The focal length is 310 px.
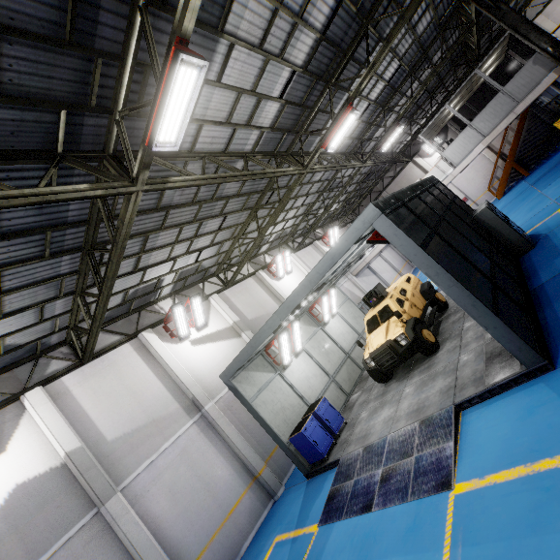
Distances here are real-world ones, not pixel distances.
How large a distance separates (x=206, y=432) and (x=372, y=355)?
6653mm

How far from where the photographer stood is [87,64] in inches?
201

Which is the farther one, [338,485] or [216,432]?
[216,432]

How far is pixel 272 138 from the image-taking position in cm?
1101

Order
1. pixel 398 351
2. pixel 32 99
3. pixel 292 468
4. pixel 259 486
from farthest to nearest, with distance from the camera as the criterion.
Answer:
pixel 292 468
pixel 259 486
pixel 398 351
pixel 32 99

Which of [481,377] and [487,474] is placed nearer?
[487,474]

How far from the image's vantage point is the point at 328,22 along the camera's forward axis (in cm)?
862

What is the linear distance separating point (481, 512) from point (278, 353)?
887 cm

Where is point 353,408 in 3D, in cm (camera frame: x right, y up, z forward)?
(278, -489, 1182)

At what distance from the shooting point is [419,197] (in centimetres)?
943

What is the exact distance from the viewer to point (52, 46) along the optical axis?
460cm

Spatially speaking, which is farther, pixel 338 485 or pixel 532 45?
pixel 532 45

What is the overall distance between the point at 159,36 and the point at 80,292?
7158 millimetres

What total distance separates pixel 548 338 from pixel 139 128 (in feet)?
32.0

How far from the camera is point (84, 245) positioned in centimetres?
809

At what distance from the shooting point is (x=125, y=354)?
11.7 m

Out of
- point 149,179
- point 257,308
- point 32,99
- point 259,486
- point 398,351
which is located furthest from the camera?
point 257,308

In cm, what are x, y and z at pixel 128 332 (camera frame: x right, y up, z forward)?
(-606, -211, 1234)

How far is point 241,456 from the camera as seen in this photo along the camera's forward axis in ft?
37.1

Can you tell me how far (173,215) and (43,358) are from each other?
6.46m

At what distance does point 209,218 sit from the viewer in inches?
467

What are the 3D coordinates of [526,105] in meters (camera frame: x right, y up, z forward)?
(12.98, 9.21, 16.44)

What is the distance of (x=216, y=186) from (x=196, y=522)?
424 inches
